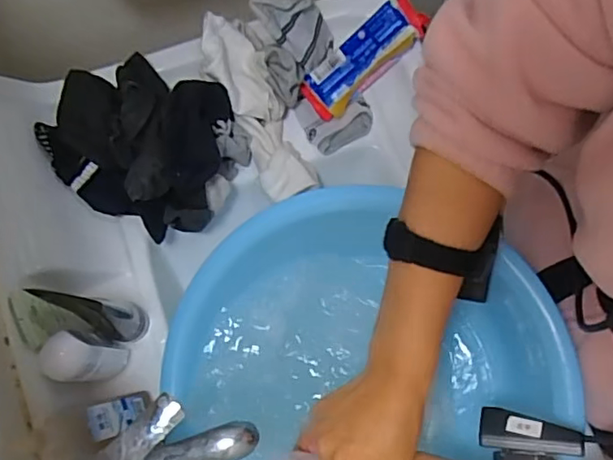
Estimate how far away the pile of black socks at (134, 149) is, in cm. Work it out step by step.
Opposite edges: (35, 125), (208, 190)
Physical size ≈ 18.3 cm
Apparent size = √((208 − 35)² + (190 − 125)²) = 185 px
Focal length ≈ 550 px
Distance from the camera = focal length × physical size / apparent size = 550 × 18.3 / 185 = 54.4 cm
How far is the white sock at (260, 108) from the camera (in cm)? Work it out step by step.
Opposite edges: (209, 13), (296, 195)
Physical size ≈ 20.8 cm
Apparent size = √((296 − 209)² + (195 − 13)²) = 202 px
Distance from the camera = focal length × physical size / apparent size = 550 × 20.8 / 202 = 56.6 cm
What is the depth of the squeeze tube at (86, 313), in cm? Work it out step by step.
Opposite edges: (31, 309), (148, 329)
Physical size ≈ 11.0 cm
Apparent size = √((148 − 31)² + (329 − 309)²) = 119 px
Distance from the camera = focal length × physical size / apparent size = 550 × 11.0 / 119 = 50.8 cm
